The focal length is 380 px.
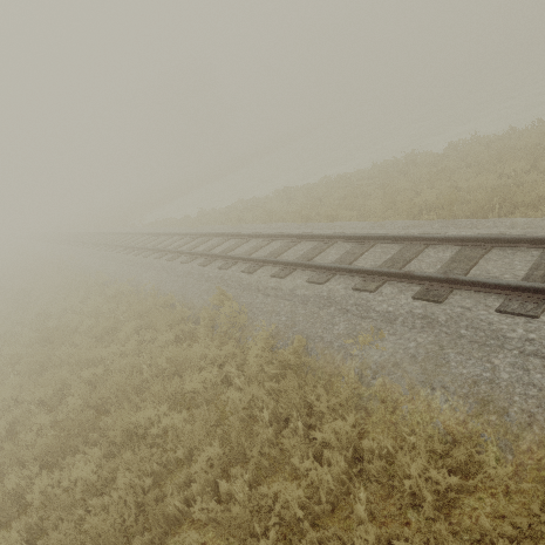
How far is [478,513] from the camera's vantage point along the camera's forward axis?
4.00 metres

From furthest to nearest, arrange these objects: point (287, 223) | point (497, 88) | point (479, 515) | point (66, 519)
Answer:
point (497, 88)
point (287, 223)
point (66, 519)
point (479, 515)

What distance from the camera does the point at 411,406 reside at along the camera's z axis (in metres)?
5.03

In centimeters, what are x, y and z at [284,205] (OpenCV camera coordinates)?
(47, -314, 1759)

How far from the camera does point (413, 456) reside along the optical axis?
4280mm

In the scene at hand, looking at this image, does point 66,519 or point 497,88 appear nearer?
point 66,519

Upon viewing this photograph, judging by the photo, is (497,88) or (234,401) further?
(497,88)

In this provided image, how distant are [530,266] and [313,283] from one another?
369 centimetres

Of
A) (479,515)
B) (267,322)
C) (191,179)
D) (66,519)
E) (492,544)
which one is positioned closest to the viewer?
(492,544)

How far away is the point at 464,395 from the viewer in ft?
15.5

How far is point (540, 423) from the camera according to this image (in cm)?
415

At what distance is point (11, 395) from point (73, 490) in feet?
13.1

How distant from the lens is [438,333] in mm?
5755

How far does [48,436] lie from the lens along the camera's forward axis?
21.6ft

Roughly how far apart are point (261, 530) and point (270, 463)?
1042 mm

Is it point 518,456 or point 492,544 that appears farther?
point 518,456

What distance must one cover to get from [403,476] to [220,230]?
12968mm

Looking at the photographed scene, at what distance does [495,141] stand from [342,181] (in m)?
5.73

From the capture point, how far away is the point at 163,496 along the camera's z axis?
16.8 feet

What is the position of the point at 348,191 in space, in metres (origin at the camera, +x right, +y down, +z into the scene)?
(2.95, -3.24, 15.22)

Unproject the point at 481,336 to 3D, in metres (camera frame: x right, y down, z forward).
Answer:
(2.78, 0.86, 5.38)
